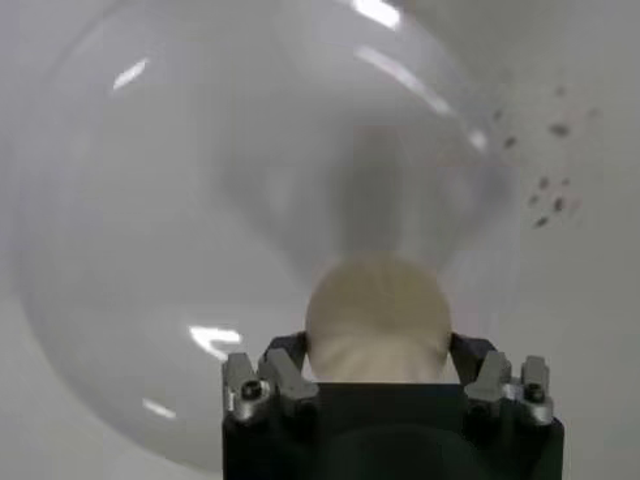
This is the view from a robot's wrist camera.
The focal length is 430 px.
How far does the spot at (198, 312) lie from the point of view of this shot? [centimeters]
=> It's 29.0 centimeters away.
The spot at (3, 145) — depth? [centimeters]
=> It's roughly 29.0 centimeters from the lens.
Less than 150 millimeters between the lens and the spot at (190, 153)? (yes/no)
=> no
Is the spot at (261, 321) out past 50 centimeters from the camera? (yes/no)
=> no
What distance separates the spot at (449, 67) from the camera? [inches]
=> That's 10.7 inches.
